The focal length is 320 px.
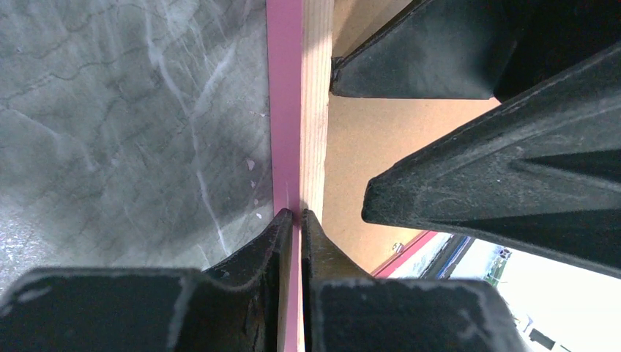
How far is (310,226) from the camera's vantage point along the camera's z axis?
117 mm

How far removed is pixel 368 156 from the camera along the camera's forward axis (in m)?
0.19

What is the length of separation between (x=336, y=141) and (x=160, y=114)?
8.6cm

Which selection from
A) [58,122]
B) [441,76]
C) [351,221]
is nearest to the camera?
[58,122]

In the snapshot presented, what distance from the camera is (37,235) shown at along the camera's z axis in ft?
0.31

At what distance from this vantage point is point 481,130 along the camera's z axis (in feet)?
0.22

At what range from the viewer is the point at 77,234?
10.2 cm

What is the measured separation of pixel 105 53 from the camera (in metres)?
0.09

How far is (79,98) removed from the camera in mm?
88

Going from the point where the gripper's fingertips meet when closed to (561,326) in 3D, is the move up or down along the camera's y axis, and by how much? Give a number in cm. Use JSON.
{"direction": "down", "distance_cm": 81.7}

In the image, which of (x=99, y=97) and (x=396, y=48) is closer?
(x=99, y=97)

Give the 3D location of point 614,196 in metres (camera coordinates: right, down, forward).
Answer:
(0.073, 0.004, 0.075)

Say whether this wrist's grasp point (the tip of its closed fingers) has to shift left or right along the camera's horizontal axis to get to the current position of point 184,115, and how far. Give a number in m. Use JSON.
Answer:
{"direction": "left", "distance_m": 0.038}

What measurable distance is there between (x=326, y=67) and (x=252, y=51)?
29mm

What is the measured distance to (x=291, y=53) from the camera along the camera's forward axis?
113 millimetres

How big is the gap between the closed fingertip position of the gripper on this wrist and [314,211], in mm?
9

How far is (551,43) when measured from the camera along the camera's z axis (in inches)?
4.58

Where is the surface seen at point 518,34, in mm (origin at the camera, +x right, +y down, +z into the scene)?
(85, -58, 127)

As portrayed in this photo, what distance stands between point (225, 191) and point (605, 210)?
12.6 cm

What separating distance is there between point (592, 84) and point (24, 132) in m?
0.13

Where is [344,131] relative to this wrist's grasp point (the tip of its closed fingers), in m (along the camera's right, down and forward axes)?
(0.024, -0.041, 0.014)

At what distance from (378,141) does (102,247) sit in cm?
14.4

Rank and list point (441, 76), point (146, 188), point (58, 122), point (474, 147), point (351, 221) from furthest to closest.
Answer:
point (351, 221), point (441, 76), point (146, 188), point (58, 122), point (474, 147)

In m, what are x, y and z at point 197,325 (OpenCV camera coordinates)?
(-0.013, 0.017, 0.036)

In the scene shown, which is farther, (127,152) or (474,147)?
(127,152)

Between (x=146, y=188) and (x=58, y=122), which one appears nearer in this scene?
(x=58, y=122)
